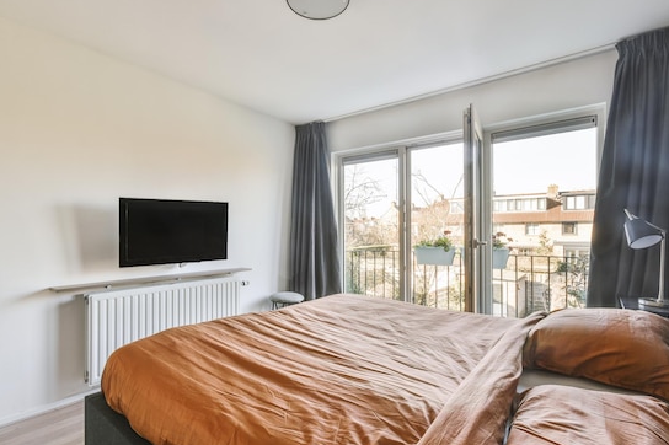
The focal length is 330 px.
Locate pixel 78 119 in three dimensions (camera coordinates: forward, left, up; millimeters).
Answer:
(2355, 1883, 749)

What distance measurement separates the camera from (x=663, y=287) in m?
2.07

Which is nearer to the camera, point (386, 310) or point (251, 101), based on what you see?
point (386, 310)

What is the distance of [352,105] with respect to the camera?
3513 mm

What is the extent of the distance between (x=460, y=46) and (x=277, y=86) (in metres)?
1.54

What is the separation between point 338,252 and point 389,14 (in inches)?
94.7

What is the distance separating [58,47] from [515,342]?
3318mm

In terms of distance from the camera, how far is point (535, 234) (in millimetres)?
2902

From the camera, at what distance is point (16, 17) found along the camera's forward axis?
2.05m

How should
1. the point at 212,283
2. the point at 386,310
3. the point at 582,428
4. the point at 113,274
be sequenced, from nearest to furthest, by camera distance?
the point at 582,428 → the point at 386,310 → the point at 113,274 → the point at 212,283

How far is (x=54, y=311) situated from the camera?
2213 mm

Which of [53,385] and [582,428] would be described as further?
[53,385]

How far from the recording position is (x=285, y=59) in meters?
2.56

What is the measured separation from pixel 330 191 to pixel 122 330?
95.1 inches

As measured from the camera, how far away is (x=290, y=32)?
7.30 ft

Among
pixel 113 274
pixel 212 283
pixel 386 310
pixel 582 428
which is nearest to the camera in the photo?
pixel 582 428

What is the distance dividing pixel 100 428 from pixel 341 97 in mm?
3074

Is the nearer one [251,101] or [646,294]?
[646,294]

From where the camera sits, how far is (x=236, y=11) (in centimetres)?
201

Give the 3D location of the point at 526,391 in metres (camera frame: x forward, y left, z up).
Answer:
(1.07, -0.62, -0.55)

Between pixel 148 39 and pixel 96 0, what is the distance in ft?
1.32

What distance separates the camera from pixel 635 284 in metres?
2.25

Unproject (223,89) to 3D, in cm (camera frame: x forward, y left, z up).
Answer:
(309, 105, 125)
